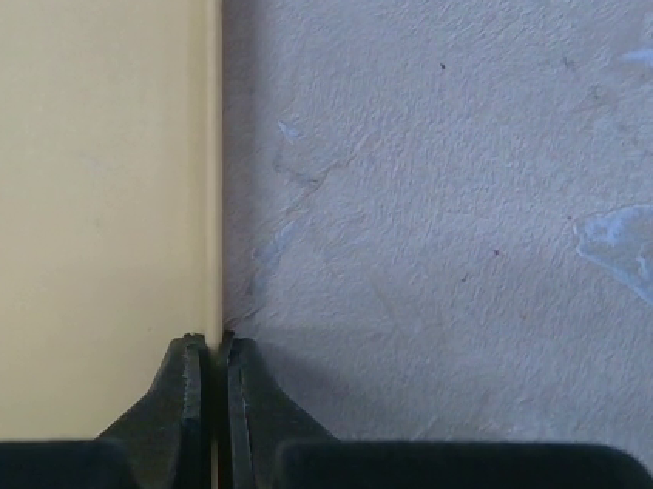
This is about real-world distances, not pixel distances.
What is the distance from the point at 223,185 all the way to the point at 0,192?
5.3cm

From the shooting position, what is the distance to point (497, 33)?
5.62 inches

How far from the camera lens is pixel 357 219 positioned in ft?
0.488

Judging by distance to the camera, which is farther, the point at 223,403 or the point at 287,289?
the point at 287,289

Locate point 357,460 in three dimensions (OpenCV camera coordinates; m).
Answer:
(0.001, 0.011, 0.035)

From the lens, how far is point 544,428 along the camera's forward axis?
6.05 inches

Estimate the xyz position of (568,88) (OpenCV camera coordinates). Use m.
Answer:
(0.049, -0.032, 0.144)

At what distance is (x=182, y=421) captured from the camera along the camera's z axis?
90 mm

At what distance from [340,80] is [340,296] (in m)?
0.047

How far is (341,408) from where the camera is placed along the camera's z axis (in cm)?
15.5

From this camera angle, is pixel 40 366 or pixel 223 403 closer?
pixel 223 403

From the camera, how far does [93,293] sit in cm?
15.1

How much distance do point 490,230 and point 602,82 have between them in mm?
37

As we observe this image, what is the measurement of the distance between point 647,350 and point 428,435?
49 millimetres

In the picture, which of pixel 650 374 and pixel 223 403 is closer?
pixel 223 403

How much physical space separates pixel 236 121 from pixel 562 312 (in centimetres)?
8.1

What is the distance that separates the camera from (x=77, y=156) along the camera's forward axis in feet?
0.481

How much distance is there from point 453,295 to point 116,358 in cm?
7.8

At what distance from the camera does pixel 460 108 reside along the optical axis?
14.5 centimetres

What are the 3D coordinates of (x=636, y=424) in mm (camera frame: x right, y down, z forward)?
(64, 38, 153)

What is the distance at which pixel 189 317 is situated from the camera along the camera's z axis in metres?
0.151
